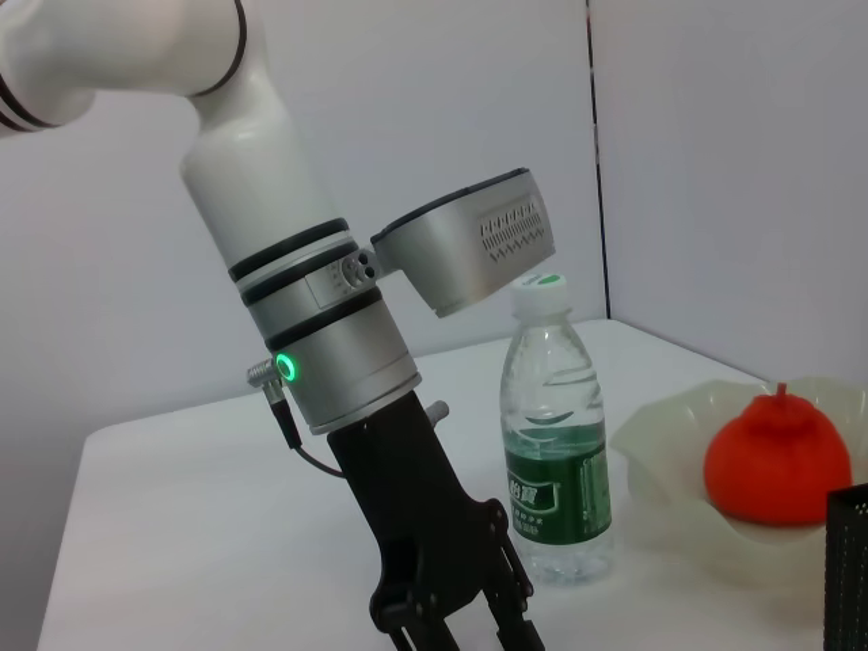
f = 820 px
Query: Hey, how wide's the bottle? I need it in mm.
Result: 56mm
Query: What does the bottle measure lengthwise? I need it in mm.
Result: 180mm
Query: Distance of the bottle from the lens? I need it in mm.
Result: 453mm
